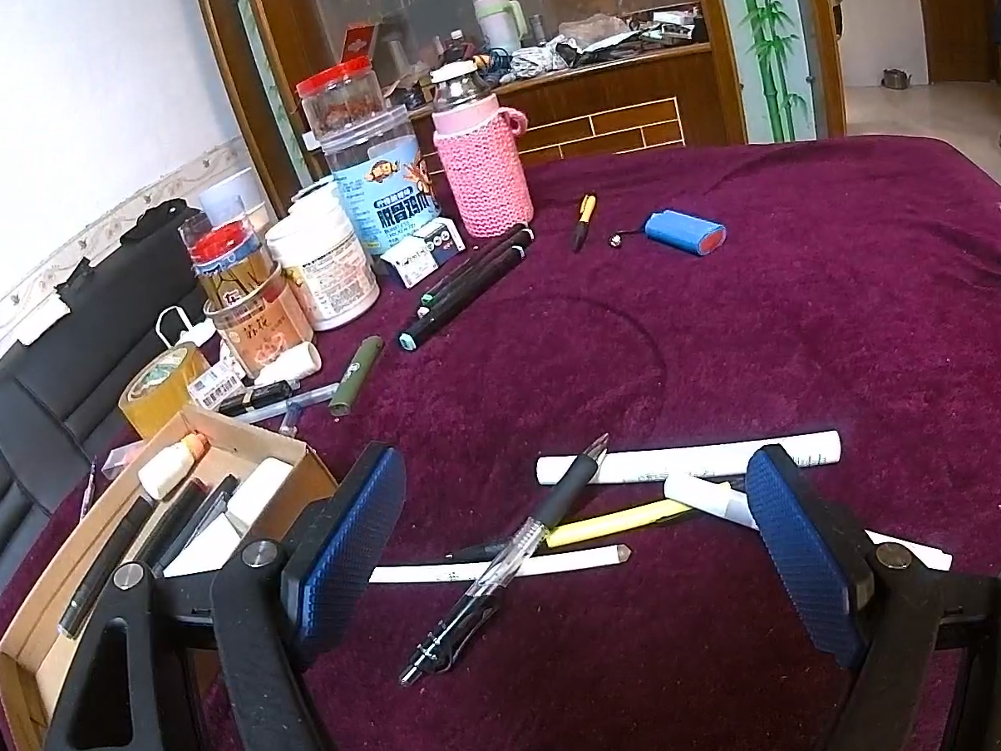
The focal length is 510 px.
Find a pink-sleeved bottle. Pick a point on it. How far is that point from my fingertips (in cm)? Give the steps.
Where the fingertips would meet: pixel (578, 448), depth ≈ 12.9 cm
Pink-sleeved bottle: pixel (483, 169), depth ≈ 48.7 cm
Forward = object depth - fingertip depth = 48.7 - 12.9 = 35.8 cm
Right of the fingertips ≈ -9.1 cm
Down from the fingertips ≈ -17.3 cm
Total distance = √(forward² + right² + down²) = √(35.8² + (-9.1)² + (-17.3)²) = 40.8 cm
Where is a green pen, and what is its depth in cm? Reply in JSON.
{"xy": [354, 377], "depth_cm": 35.2}
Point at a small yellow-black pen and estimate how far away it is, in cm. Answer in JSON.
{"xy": [584, 219], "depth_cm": 50.6}
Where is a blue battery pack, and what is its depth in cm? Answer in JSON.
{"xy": [687, 233], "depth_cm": 40.7}
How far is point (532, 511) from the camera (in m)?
0.232
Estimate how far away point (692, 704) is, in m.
0.136
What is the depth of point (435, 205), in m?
0.528
